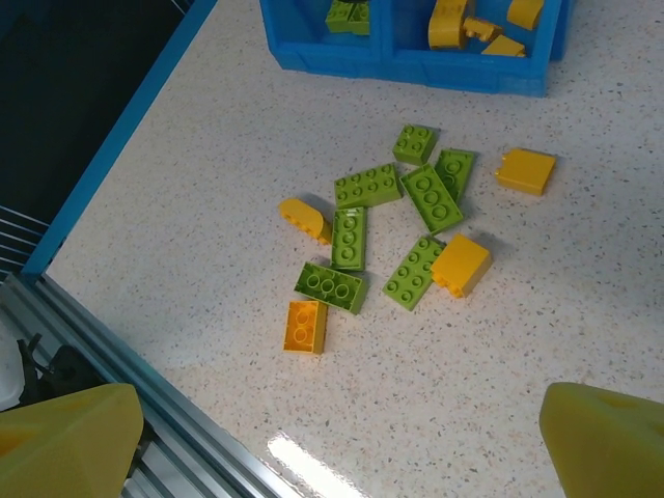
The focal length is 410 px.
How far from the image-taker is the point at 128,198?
580 millimetres

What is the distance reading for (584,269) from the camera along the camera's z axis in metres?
0.318

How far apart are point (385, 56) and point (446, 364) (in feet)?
0.973

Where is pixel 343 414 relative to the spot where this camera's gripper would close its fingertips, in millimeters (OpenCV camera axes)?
(8, 107, 262)

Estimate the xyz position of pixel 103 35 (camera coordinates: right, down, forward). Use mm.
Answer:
(-358, -338, 624)

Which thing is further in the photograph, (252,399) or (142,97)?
(142,97)

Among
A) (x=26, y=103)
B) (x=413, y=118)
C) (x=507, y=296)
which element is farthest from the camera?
(x=26, y=103)

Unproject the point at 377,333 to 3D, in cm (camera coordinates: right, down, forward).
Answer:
(3.9, 7.3, 36.7)

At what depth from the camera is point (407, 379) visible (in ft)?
1.127

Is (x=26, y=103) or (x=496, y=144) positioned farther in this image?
(x=26, y=103)

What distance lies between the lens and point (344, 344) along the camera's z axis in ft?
1.233

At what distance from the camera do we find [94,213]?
60.1cm

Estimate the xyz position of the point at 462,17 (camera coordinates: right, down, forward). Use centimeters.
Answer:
(12.8, -23.5, 40.1)

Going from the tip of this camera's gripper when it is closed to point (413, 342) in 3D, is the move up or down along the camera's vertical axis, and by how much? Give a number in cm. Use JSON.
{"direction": "down", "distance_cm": 4.3}

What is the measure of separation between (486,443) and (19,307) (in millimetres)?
654

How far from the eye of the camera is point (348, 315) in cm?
38.4

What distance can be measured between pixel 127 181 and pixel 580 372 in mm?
604

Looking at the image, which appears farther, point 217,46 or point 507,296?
point 217,46

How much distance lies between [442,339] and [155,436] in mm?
318

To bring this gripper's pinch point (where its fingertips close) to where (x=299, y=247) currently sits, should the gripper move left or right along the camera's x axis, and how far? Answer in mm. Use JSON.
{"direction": "left", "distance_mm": 38}

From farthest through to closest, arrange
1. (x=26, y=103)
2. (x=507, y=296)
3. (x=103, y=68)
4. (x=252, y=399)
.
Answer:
1. (x=103, y=68)
2. (x=26, y=103)
3. (x=252, y=399)
4. (x=507, y=296)

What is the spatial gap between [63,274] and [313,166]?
0.408 m

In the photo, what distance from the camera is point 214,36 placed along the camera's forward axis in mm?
633

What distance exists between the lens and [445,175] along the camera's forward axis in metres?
0.379

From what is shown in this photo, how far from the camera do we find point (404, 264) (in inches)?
14.53

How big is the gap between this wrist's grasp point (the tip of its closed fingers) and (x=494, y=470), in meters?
0.266

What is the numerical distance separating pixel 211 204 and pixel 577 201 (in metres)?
0.396
